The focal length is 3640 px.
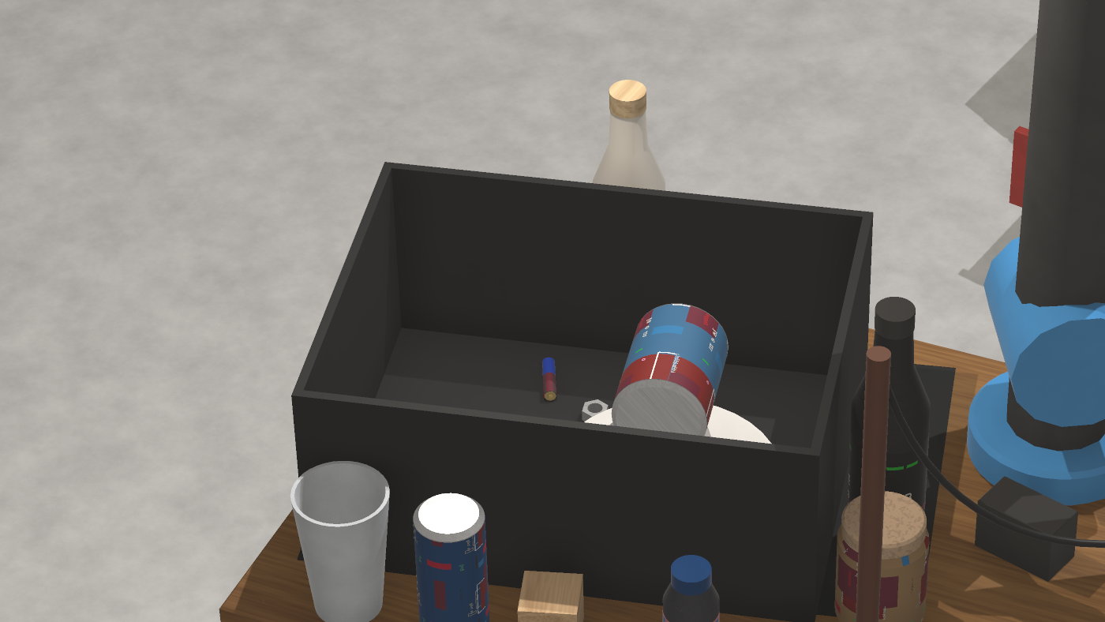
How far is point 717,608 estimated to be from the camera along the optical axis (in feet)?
8.817

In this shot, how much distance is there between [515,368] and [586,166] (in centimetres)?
151.1

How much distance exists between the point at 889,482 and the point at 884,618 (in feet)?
0.347

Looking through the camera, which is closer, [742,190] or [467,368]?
[467,368]

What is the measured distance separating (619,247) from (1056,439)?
1.269 feet

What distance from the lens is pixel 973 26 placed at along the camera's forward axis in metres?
4.726

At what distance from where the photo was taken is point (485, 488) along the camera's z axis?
275.2 cm

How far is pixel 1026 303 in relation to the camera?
2.803 meters

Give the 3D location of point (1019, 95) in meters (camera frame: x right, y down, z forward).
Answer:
(0.591, -0.272, 4.603)

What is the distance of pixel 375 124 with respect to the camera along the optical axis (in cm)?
458.6

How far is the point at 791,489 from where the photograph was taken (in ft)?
8.828

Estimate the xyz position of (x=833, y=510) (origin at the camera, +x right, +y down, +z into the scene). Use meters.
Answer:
(0.219, 0.155, 2.832)

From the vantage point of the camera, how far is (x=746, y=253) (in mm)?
2936

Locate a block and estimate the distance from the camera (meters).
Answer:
(1029, 515), 2.791 meters

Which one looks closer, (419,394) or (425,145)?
(419,394)

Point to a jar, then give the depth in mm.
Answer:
(896, 561), 2704 mm

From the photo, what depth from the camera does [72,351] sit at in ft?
13.929

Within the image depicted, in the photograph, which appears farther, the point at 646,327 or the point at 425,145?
the point at 425,145

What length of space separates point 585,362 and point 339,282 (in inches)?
10.67
